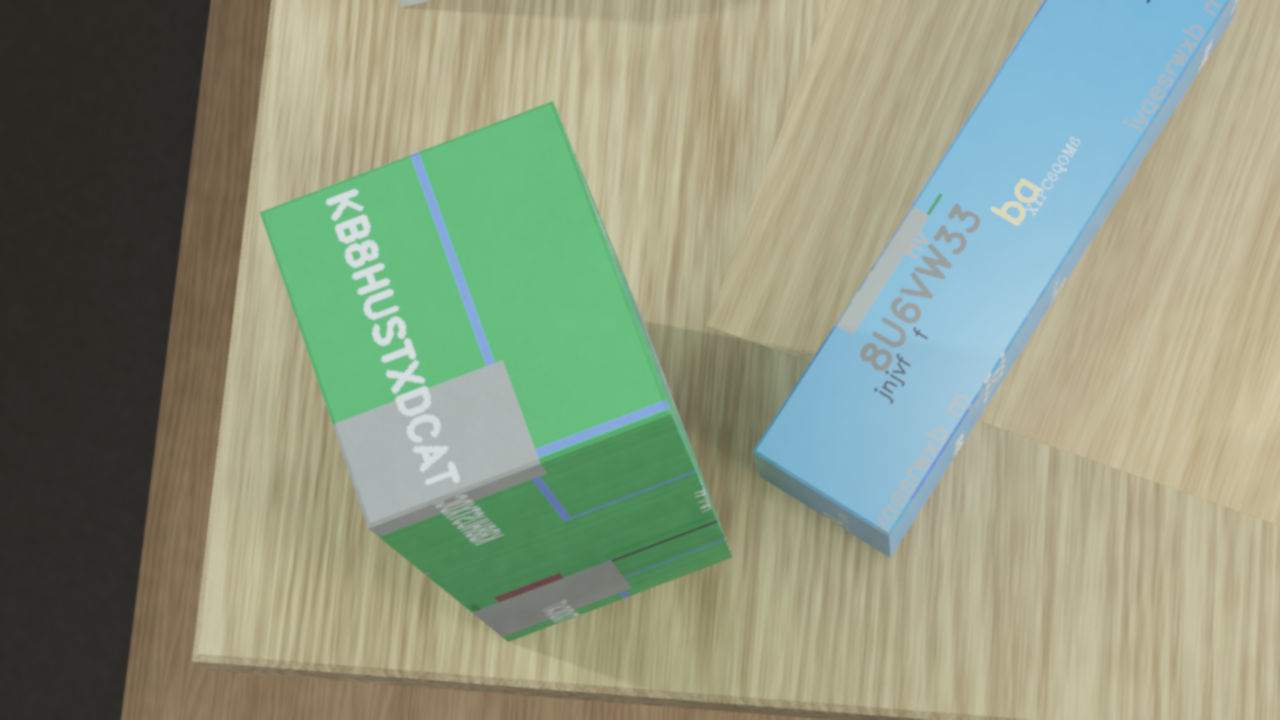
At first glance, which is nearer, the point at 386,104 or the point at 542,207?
the point at 542,207

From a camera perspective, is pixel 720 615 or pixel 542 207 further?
pixel 720 615

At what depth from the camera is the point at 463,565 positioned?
2.074 ft

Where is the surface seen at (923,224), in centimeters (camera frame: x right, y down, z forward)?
(7.5, -3.6, 73.1)

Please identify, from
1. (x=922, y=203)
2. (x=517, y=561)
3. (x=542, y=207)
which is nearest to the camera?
(x=542, y=207)

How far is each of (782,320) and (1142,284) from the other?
9.9 centimetres

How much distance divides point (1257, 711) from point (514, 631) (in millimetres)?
198

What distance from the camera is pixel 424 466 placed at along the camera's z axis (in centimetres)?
56.2

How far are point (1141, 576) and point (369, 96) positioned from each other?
256mm

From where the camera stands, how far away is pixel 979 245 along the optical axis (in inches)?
28.67

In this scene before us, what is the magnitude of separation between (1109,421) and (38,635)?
732mm

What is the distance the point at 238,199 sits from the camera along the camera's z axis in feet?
5.078

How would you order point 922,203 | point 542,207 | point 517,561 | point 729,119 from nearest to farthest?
point 542,207 → point 517,561 → point 922,203 → point 729,119

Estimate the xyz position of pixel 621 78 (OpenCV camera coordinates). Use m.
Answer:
(-0.005, -0.080, 0.789)

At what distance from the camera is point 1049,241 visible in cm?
72.7

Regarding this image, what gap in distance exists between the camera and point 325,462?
2.536 ft

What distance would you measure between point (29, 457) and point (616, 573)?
66.3 centimetres

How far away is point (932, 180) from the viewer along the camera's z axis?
0.733 metres

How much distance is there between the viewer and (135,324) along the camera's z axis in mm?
1470

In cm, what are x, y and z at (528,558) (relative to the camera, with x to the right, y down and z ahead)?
(-2.6, 4.7, 65.2)

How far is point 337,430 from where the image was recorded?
0.565 m

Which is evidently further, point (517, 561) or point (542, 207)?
point (517, 561)

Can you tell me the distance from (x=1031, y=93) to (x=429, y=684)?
0.232 meters
